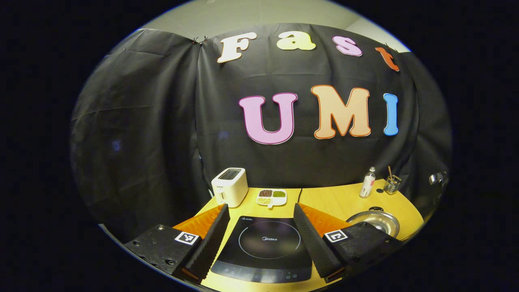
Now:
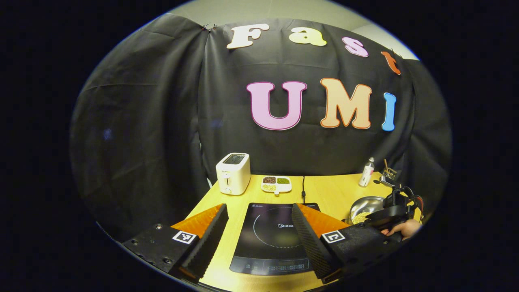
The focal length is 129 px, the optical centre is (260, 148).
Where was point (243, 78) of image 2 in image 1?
[235, 93]
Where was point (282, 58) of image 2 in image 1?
[270, 68]
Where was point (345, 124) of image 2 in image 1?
[342, 133]
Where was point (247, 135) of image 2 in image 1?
[244, 150]
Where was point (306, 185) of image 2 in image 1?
[302, 197]
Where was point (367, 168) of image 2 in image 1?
[367, 178]
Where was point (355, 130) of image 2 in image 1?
[353, 138]
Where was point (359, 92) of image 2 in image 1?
[355, 96]
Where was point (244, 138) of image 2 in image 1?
[241, 153]
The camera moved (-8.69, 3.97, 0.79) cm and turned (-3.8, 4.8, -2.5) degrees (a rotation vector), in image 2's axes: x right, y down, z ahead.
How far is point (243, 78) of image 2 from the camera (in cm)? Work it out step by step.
Same point in image 1: (235, 93)
Lens distortion: too large to triangulate
Estimated depth ≈ 62.6 cm
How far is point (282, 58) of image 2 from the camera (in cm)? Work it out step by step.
Same point in image 1: (270, 68)
Lens distortion: too large to triangulate
Estimated depth ≈ 54.2 cm
